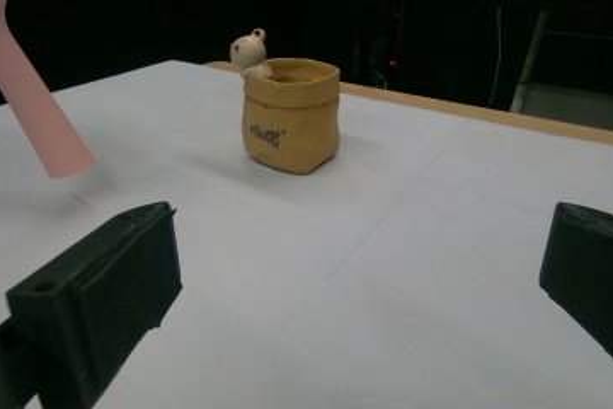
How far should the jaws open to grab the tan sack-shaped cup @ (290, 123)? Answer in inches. roughly 3in
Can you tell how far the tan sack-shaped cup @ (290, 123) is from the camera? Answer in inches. Roughly 11in.
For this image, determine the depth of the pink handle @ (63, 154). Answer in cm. 25cm from the camera.
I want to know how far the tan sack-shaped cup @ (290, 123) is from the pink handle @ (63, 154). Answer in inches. About 6in apart.
